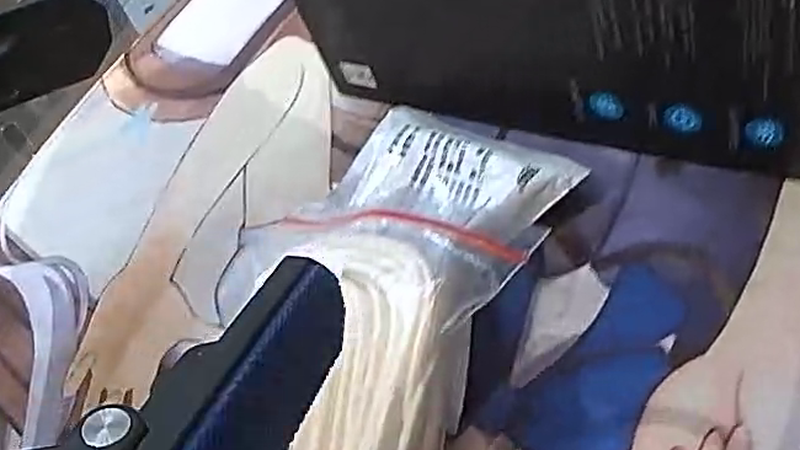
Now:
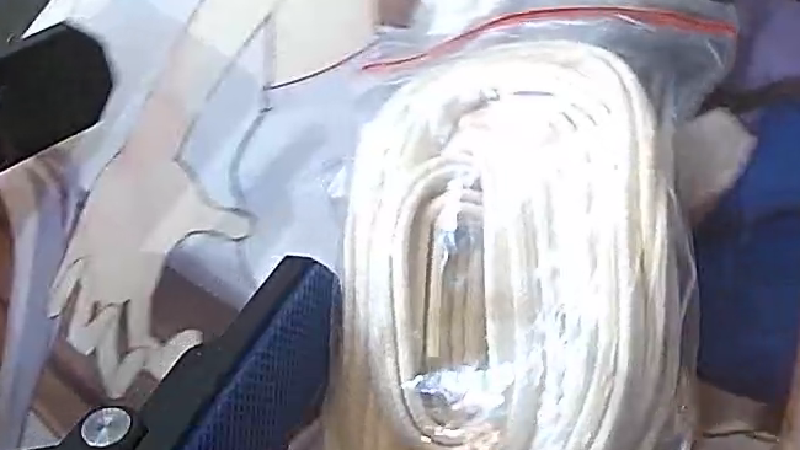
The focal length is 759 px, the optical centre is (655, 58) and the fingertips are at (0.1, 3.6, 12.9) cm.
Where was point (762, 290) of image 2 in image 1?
[605, 408]
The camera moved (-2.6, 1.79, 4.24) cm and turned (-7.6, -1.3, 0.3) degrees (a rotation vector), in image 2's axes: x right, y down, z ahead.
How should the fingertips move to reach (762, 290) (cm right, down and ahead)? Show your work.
Match in image 1: (605, 408)
Lens distortion: significant, but it mostly cancels in the depth
Without the rotation = (605, 408) rotated by (7.6, 1.3, -0.3) degrees = (626, 292)
Parallax in x = 626 - 762 = -136 px
Pixels from centre = 626 - 655 = -29 px
Depth = (focal length * move right - pixels from centre * move ahead) / parallax = (759 * (-2.6) - (-29) * 4.24) / (-136) = (-1973.4 - (-122.96)) / (-136) = -1850.44 / (-136) = 13.6 cm
Right of the camera: about 2.0 cm
Down from the camera: about 4.3 cm
Offset = (right, down, depth) - fingertips = (2.0, 4.3, 13.6) - (0.1, 3.6, 12.9) = (1.9, 0.7, 0.7) cm
Would the fingertips close on that exact spot? yes
